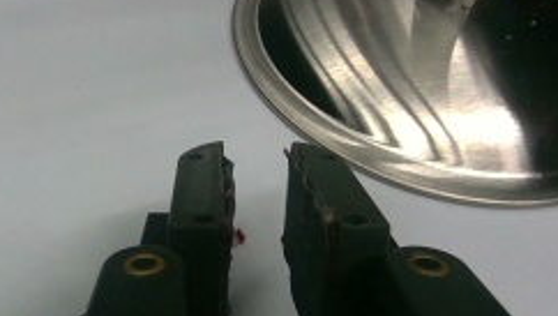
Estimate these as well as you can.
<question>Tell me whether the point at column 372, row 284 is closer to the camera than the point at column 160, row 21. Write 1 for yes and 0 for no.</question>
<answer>1</answer>
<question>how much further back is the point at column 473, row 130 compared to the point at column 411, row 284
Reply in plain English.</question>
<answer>9 cm, approximately.</answer>
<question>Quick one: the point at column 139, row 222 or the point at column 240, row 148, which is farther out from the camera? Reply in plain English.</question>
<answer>The point at column 240, row 148, I'd say.</answer>
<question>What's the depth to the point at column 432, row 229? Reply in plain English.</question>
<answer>Estimated at 14 cm.</answer>
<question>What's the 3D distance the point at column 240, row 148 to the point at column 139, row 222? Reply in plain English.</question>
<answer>That's roughly 4 cm.</answer>
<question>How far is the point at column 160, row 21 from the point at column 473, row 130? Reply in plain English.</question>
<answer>That's roughly 11 cm.</answer>
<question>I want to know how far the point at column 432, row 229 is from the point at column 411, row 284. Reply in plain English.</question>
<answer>About 8 cm, straight-line.</answer>
